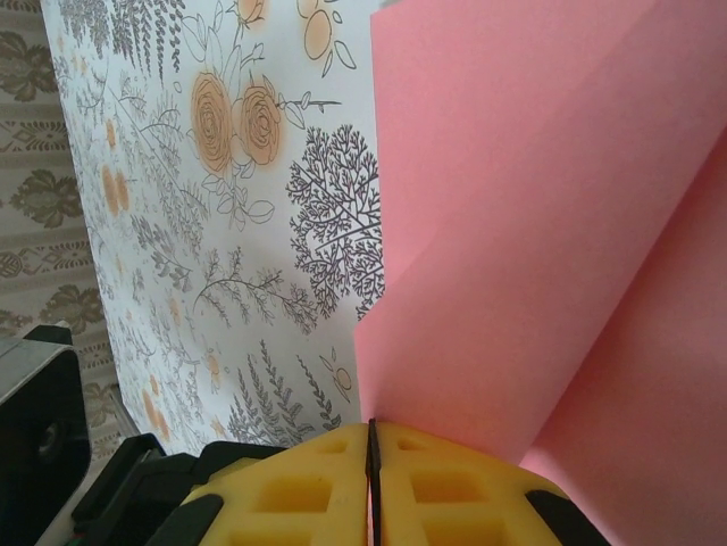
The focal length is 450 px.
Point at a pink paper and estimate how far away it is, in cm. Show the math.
Pixel: (470, 347)
Endpoints: (431, 144), (638, 269)
Size in pixels = sqrt((638 - 431)**2 + (269 - 144)**2) = 242 px
Actual size ~ 4.7 cm
Distance from the camera = focal length * actual size / size in pixels = 450 * 4.7 / 242 = 8.7 cm
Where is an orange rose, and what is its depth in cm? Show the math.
Pixel: (210, 102)
Endpoints: (211, 74), (211, 172)
Size in pixels = 172 - 74 = 98 px
Actual size ~ 3.9 cm
Distance from the camera = focal length * actual size / size in pixels = 450 * 3.9 / 98 = 17.9 cm
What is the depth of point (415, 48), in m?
0.095
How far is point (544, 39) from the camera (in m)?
0.073
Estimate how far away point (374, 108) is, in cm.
10.9
